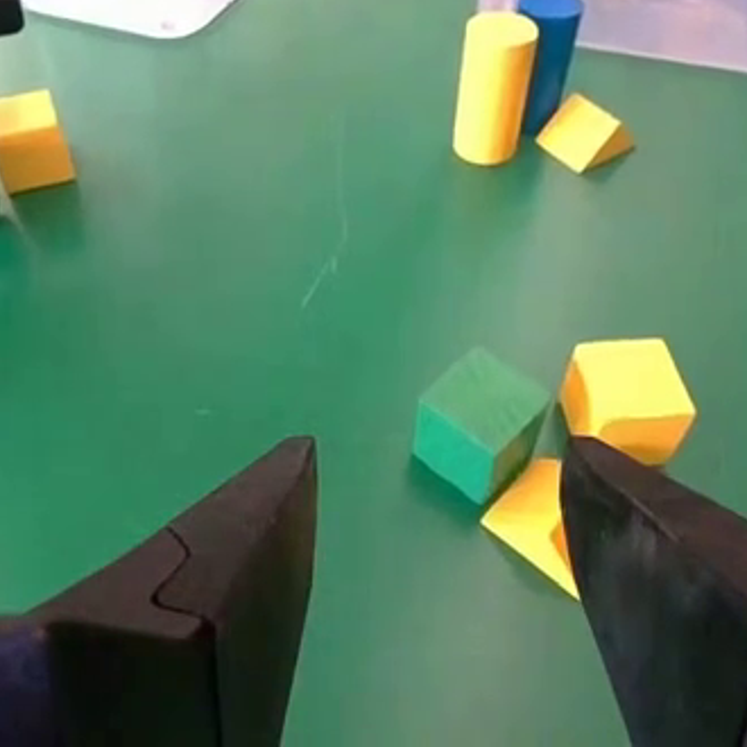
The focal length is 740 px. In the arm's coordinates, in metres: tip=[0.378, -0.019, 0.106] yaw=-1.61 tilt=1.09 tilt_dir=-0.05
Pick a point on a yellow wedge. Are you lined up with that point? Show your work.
Yellow wedge: pixel (530, 526)
Where the gripper would land, going straight down: (411, 709)
Error right in the picture ≈ 0.036 m
Error up in the picture ≈ 0.048 m
Picture right, in the arm's axes = (cos(yaw), sin(yaw)) = (cos(-1.61), sin(-1.61)) = (-0.039, -0.999)
Picture up, in the arm's axes = (-sin(yaw), cos(yaw)) = (0.999, -0.039)
Move = error right · picture right + error up · picture up = 0.036 · (-0.039, -0.999) + 0.048 · (0.999, -0.039) = (0.047, -0.038) m
New position = tip + move = (0.378, -0.019) + (0.047, -0.038) = (0.425, -0.057) m
Distance to move = √(0.047² + (-0.038)²) = 0.060 m
Lined up (within 0.02 m)? 0.060 ≥ 0.02, so no
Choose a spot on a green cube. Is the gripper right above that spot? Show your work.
Green cube: pixel (478, 422)
Where the gripper would land, going straight down: (411, 709)
Error right in the picture ≈ 0.020 m
Error up in the picture ≈ 0.070 m
Picture right, in the arm's axes = (cos(yaw), sin(yaw)) = (cos(-1.61), sin(-1.61)) = (-0.039, -0.999)
Picture up, in the arm's axes = (-sin(yaw), cos(yaw)) = (0.999, -0.039)
Move = error right · picture right + error up · picture up = 0.020 · (-0.039, -0.999) + 0.070 · (0.999, -0.039) = (0.069, -0.023) m
New position = tip + move = (0.378, -0.019) + (0.069, -0.023) = (0.447, -0.042) m
Distance to move = √(0.069² + (-0.023)²) = 0.073 m
Lined up (within 0.02 m)? 0.073 ≥ 0.02, so no
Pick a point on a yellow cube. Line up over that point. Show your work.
Yellow cube: pixel (628, 395)
Where the gripper would land, going straight down: (411, 709)
Error right in the picture ≈ 0.067 m
Error up in the picture ≈ 0.081 m
Picture right, in the arm's axes = (cos(yaw), sin(yaw)) = (cos(-1.61), sin(-1.61)) = (-0.039, -0.999)
Picture up, in the arm's axes = (-sin(yaw), cos(yaw)) = (0.999, -0.039)
Move = error right · picture right + error up · picture up = 0.067 · (-0.039, -0.999) + 0.081 · (0.999, -0.039) = (0.078, -0.070) m
New position = tip + move = (0.378, -0.019) + (0.078, -0.070) = (0.456, -0.089) m
Distance to move = √(0.078² + (-0.070)²) = 0.105 m
Lined up before moving (within 0.02 m)? 0.105 ≥ 0.02, so no
